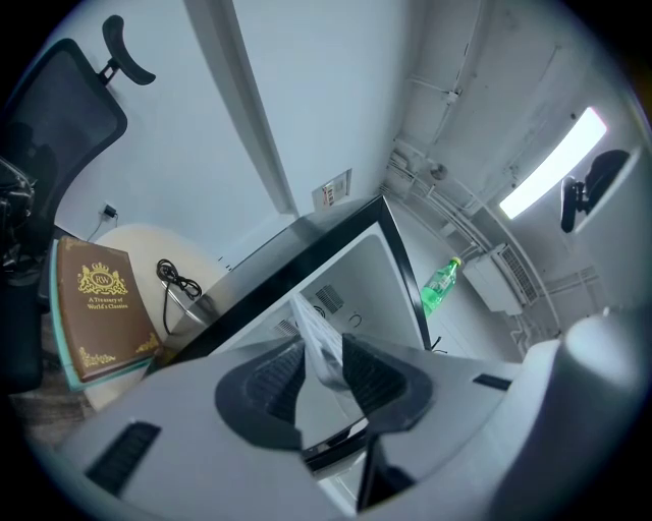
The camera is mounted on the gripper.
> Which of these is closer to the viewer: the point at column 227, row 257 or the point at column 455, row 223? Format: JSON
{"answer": "point at column 227, row 257"}
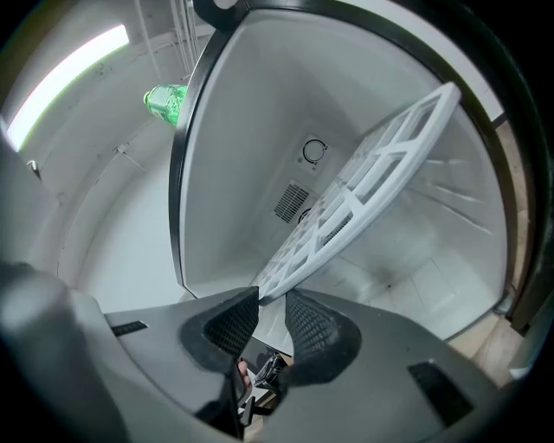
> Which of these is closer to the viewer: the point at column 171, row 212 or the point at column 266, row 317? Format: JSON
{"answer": "point at column 171, row 212"}
